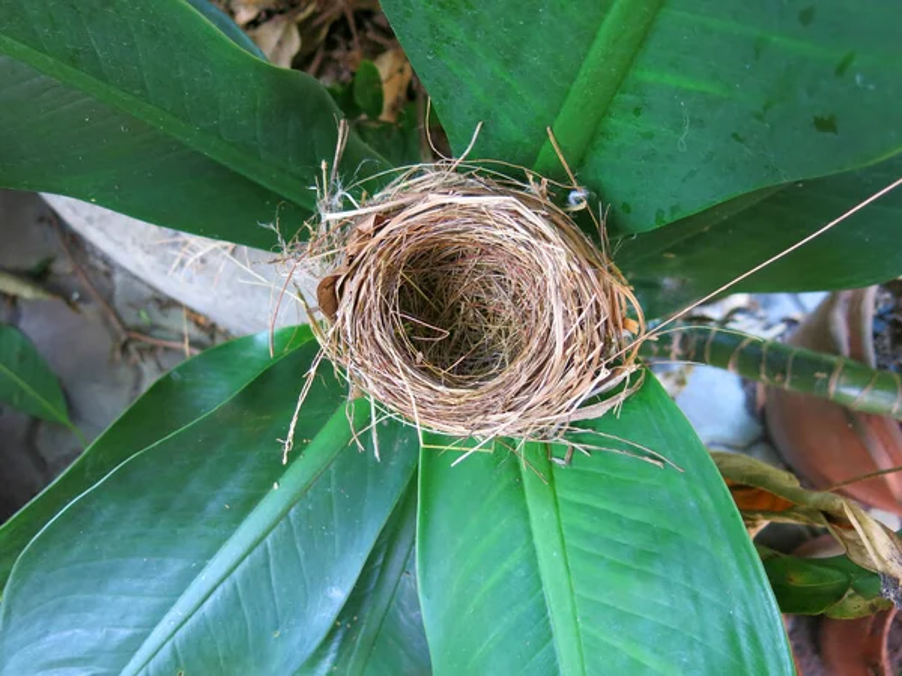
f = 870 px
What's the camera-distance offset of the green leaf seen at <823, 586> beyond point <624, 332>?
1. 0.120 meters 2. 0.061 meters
2

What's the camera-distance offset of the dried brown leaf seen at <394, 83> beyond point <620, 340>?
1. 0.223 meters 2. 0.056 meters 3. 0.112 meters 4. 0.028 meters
1

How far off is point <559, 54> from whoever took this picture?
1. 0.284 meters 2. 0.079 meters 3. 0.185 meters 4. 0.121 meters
1

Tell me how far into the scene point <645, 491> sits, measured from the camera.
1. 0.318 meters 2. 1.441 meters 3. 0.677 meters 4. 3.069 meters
1

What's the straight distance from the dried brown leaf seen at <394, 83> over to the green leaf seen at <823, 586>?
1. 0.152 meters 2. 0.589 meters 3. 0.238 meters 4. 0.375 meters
4

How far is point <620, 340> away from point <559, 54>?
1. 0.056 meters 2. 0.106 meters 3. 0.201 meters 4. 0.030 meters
2

